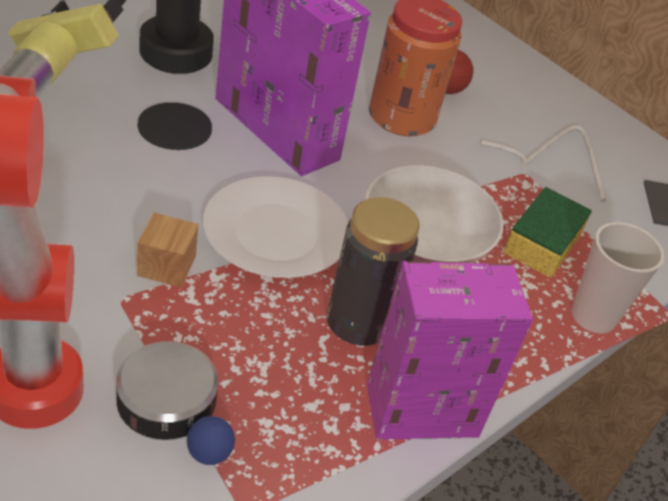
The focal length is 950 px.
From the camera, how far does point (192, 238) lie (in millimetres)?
918

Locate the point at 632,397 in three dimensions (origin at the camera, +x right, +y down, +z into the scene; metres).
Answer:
(0.471, 0.231, 1.477)

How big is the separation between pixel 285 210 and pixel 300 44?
0.579 feet

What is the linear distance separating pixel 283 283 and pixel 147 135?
0.857ft

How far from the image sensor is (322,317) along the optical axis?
93.0 cm

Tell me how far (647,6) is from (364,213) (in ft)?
1.953

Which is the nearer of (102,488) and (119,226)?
(102,488)

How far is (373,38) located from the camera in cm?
131.6

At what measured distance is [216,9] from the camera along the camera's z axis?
130.3 centimetres

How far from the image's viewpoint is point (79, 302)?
897mm

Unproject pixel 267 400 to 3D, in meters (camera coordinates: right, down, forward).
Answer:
(-0.059, 0.134, 0.850)

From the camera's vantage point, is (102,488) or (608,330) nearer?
(102,488)

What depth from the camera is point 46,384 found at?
781mm

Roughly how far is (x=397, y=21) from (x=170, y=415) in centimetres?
53.5

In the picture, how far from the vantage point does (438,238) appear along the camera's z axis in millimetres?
1034

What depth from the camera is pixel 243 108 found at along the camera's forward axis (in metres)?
1.117

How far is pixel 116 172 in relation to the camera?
3.395 ft

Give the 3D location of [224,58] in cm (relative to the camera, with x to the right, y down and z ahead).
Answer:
(-12.7, -22.3, 110.7)

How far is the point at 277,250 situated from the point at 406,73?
0.276 metres

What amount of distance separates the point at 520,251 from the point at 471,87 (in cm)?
32.8
